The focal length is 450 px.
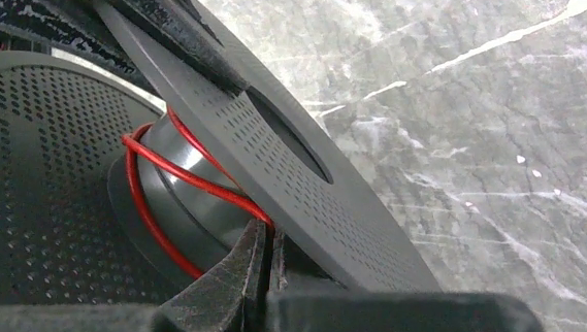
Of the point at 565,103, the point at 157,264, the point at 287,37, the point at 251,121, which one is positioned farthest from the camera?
the point at 287,37

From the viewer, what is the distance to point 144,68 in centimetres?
9.4

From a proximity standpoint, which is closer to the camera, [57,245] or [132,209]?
[57,245]

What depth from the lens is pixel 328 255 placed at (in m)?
0.10

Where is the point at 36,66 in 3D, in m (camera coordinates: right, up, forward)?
(-0.101, 0.039, 0.176)

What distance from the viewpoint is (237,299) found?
8.1 centimetres

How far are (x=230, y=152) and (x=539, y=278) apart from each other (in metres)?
0.19

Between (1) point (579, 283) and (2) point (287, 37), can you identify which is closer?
(1) point (579, 283)

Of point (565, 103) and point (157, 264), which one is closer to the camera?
point (157, 264)

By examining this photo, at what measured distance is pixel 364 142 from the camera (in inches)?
10.96

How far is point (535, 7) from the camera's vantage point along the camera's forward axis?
0.831 feet

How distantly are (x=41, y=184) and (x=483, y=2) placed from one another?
0.25 m

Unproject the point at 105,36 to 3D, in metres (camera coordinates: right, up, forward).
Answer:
(-0.042, 0.029, 0.099)

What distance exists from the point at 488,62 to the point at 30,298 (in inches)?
9.78

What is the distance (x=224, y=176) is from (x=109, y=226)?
0.04m

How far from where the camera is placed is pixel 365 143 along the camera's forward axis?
0.912 ft

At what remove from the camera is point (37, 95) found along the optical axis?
0.17 meters

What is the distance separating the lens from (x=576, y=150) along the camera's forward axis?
0.23 m

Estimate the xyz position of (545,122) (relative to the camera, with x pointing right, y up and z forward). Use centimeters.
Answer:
(13.3, 2.3, 23.6)

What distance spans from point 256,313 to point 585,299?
0.20 meters

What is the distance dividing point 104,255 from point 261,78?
0.294ft

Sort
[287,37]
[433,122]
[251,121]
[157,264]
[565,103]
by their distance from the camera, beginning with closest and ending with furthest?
1. [251,121]
2. [157,264]
3. [565,103]
4. [433,122]
5. [287,37]

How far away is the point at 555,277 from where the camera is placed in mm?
216
